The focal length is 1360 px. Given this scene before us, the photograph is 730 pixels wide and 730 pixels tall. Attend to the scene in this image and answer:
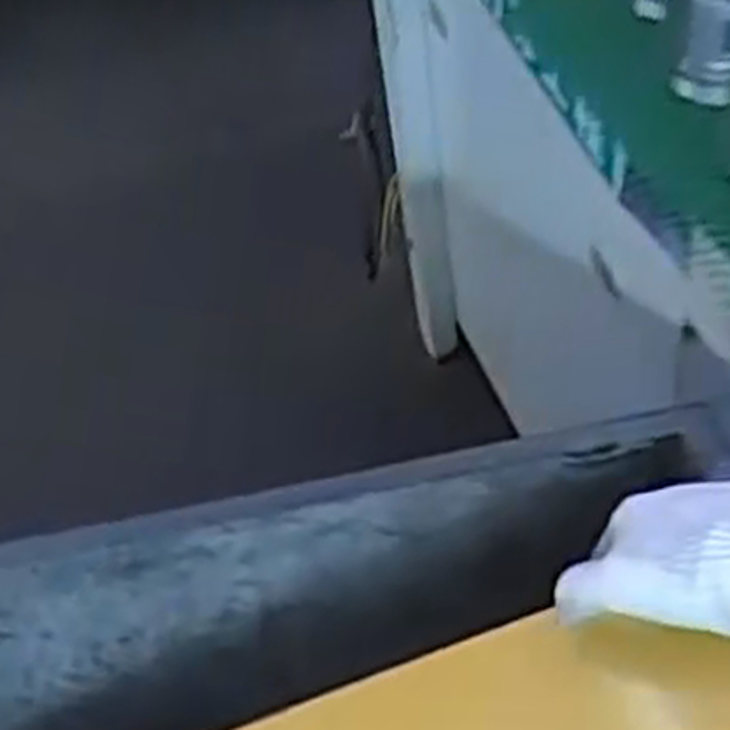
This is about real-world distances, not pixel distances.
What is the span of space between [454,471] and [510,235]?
0.69 m

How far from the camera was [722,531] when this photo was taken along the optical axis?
0.59m

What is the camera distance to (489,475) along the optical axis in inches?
33.51

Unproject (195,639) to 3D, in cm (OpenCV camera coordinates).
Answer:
(-11.5, 18.6, 91.3)

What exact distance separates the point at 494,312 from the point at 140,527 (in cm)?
83.6

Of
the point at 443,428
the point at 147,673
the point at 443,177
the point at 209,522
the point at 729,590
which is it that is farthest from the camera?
the point at 443,428

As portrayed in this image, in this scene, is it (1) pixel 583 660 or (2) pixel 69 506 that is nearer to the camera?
(1) pixel 583 660

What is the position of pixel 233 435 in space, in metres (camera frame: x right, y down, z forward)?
(-0.186, 0.100, 1.937)

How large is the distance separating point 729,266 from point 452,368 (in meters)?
1.02

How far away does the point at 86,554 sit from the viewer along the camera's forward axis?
838mm

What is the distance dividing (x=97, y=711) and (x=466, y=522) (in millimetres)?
307

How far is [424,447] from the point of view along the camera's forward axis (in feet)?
6.47

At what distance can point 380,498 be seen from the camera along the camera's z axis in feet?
2.78

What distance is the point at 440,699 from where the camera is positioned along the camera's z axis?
66.1 cm

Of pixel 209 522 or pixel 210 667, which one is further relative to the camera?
pixel 210 667

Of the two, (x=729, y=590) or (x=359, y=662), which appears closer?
(x=729, y=590)

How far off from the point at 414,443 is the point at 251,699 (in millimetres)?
1031

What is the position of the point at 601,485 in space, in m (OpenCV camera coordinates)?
(0.153, 0.078, 0.872)

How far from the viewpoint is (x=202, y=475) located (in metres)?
1.98

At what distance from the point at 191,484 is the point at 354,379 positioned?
1.055 feet

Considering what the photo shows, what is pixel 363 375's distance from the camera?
183.0cm

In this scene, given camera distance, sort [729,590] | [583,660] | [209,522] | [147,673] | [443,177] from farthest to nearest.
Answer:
[443,177]
[147,673]
[209,522]
[583,660]
[729,590]

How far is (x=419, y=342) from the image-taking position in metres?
1.78
